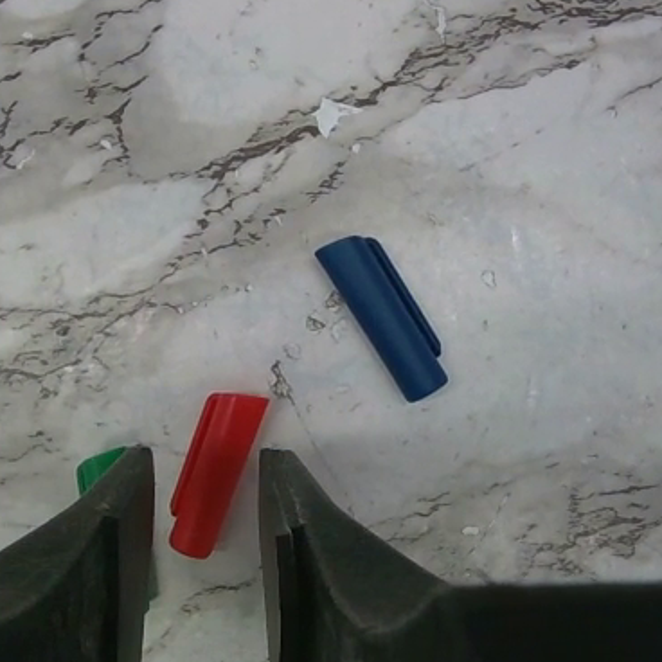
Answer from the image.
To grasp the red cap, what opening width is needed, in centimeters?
~1.4cm.
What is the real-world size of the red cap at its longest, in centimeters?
~4.1cm.
